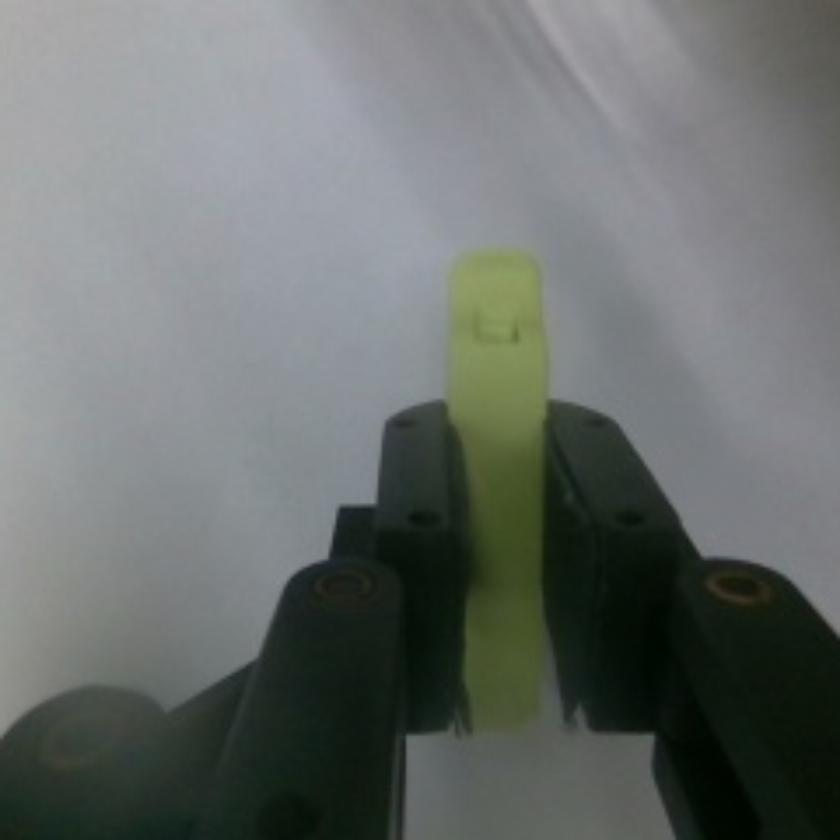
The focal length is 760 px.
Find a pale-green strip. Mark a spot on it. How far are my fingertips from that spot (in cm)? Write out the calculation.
Where the fingertips would meet: pixel (486, 463), depth ≈ 11.2 cm
Pale-green strip: pixel (495, 348), depth ≈ 8.3 cm
Ahead = object depth − fingertip depth = 8.3 − 11.2 = -2.9 cm
Right of the fingertips ≈ -0.1 cm
Down from the fingertips ≈ -1.4 cm
Straight-line distance = √(ahead² + right² + down²) = √((-2.9)² + (-0.1)² + (-1.4)²) = 3.2 cm
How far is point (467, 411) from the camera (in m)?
0.086
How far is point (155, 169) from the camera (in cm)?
14.8
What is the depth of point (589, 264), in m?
0.133
